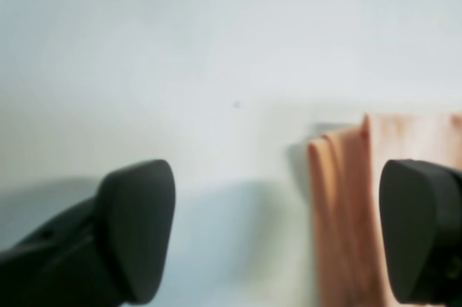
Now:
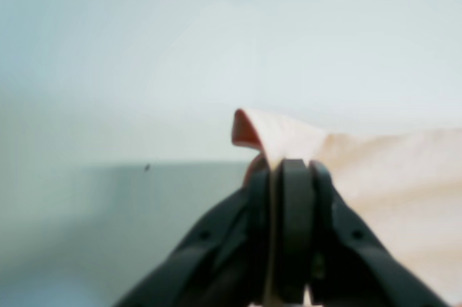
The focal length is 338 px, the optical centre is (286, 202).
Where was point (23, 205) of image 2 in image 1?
[87, 148]
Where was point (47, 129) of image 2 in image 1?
[112, 58]
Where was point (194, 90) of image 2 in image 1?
[282, 18]
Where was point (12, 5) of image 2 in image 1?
out of view
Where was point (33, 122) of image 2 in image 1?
[95, 50]
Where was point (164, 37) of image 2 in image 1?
out of view
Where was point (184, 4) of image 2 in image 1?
out of view
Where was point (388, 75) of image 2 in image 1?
out of view
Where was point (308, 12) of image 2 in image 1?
out of view
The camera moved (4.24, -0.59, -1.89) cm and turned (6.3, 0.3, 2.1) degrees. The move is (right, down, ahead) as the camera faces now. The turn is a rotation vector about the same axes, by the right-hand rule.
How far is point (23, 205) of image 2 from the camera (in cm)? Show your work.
Match in image 1: (87, 148)
Lens distortion: small
With the camera's turn undone = (87, 148) rotated by (-6.3, -0.3, -2.1) degrees = (86, 193)
Parallax in x = 86 − 23 = 63 px
Pixels from centre = 86 − 286 = -200 px
Depth = (focal length × move right − pixels from centre × move ahead) ÷ parallax = (338 × 4.24 − (-200) × (-1.89)) ÷ 63 = (1433.12 − 378) ÷ 63 = 1055.12 ÷ 63 = 16.7 cm
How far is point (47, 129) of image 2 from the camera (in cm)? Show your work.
Match in image 1: (112, 58)
Lens distortion: small
With the camera's turn undone = (112, 58) rotated by (-6.3, -0.3, -2.1) degrees = (112, 106)
Parallax in x = 112 − 47 = 65 px
Pixels from centre = 112 − 286 = -174 px
Depth = (focal length × move right − pixels from centre × move ahead) ÷ parallax = (338 × 4.24 − (-174) × (-1.89)) ÷ 65 = (1433.12 − 328.86) ÷ 65 = 1104.26 ÷ 65 = 17.0 cm
